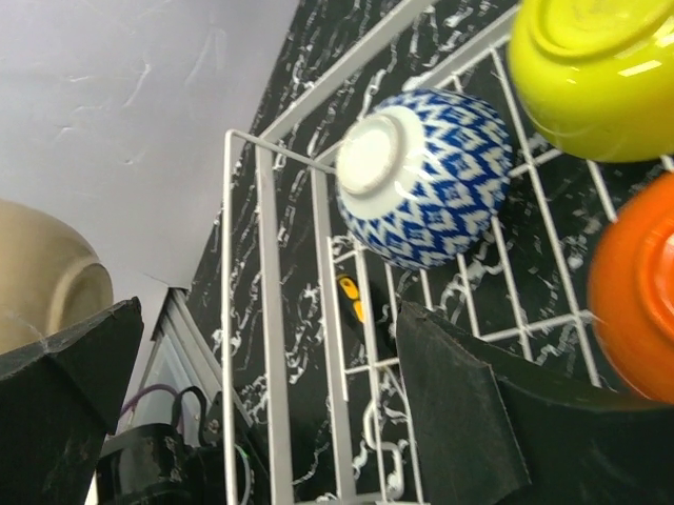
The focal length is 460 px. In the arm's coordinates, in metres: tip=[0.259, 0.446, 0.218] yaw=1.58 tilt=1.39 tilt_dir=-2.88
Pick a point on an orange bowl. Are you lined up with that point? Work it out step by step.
Orange bowl: at (661, 273)
Where the gripper would land if lowered straight down: (552, 363)
Gap right in the image ≈ 0.083 m
Gap up in the image ≈ 0.008 m
Image right, in the arm's axes = (cos(yaw), sin(yaw)) = (cos(1.58), sin(1.58)) = (-0.009, 1.000)
Image up, in the arm's axes = (-sin(yaw), cos(yaw)) = (-1.000, -0.009)
Move = gap right × image right + gap up × image up = 0.083 × (-0.009, 1.000) + 0.008 × (-1.000, -0.009) = (-0.009, 0.083) m
New position = tip + move = (0.259, 0.446) + (-0.009, 0.083) = (0.250, 0.529) m
Length of the move = √((-0.009)² + 0.083²) = 0.083 m
Lined up (within 0.02 m)? 0.083 ≥ 0.02, so no
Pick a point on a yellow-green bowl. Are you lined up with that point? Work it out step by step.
Yellow-green bowl: at (621, 63)
Where the gripper would land if lowered straight down: (552, 363)
Gap right in the image ≈ 0.092 m
Gap up in the image ≈ 0.093 m
Image right, in the arm's axes = (cos(yaw), sin(yaw)) = (cos(1.58), sin(1.58)) = (-0.009, 1.000)
Image up, in the arm's axes = (-sin(yaw), cos(yaw)) = (-1.000, -0.009)
Move = gap right × image right + gap up × image up = 0.092 × (-0.009, 1.000) + 0.093 × (-1.000, -0.009) = (-0.094, 0.091) m
New position = tip + move = (0.259, 0.446) + (-0.094, 0.091) = (0.165, 0.537) m
Length of the move = √((-0.094)² + 0.091²) = 0.131 m
Lined up (within 0.02 m)? 0.131 ≥ 0.02, so no
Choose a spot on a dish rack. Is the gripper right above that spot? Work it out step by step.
Dish rack: at (482, 47)
Where the gripper would land if lowered straight down: (552, 363)
Gap right in the image ≈ 0.026 m (measured parallel to the ground, though from here the point appears left of the landing spot)
Gap up in the image ≈ 0.183 m
Image right, in the arm's axes = (cos(yaw), sin(yaw)) = (cos(1.58), sin(1.58)) = (-0.009, 1.000)
Image up, in the arm's axes = (-sin(yaw), cos(yaw)) = (-1.000, -0.009)
Move = gap right × image right + gap up × image up = 0.026 × (-0.009, 1.000) + 0.183 × (-1.000, -0.009) = (-0.183, 0.024) m
New position = tip + move = (0.259, 0.446) + (-0.183, 0.024) = (0.076, 0.470) m
Length of the move = √((-0.183)² + 0.024²) = 0.185 m
Lined up (within 0.02 m)? 0.185 ≥ 0.02, so no
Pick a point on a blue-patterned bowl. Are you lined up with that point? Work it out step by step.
Blue-patterned bowl: at (423, 163)
Where the gripper would land if lowered straight down: (552, 363)
Gap right in the image ≈ -0.002 m
Gap up in the image ≈ 0.099 m
Image right, in the arm's axes = (cos(yaw), sin(yaw)) = (cos(1.58), sin(1.58)) = (-0.009, 1.000)
Image up, in the arm's axes = (-sin(yaw), cos(yaw)) = (-1.000, -0.009)
Move = gap right × image right + gap up × image up = -0.002 × (-0.009, 1.000) + 0.099 × (-1.000, -0.009) = (-0.099, -0.003) m
New position = tip + move = (0.259, 0.446) + (-0.099, -0.003) = (0.160, 0.443) m
Length of the move = √((-0.099)² + (-0.003)²) = 0.099 m
Lined up (within 0.02 m)? 0.099 ≥ 0.02, so no
